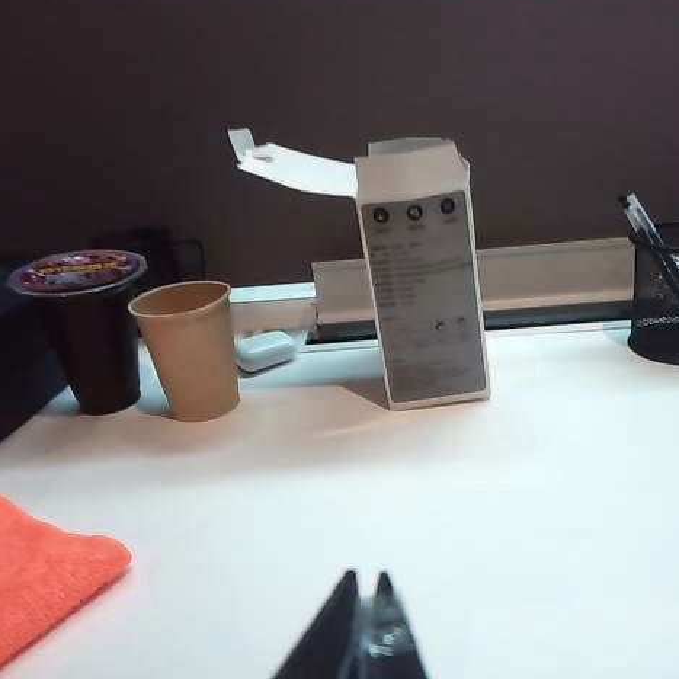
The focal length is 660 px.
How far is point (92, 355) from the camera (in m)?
0.512
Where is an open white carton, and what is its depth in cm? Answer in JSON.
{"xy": [420, 276], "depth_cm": 46.7}
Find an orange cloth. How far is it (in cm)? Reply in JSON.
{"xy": [18, 567], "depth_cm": 35.9}
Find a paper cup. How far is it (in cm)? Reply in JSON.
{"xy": [188, 349], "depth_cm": 49.0}
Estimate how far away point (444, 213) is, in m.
0.451
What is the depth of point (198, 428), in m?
0.510
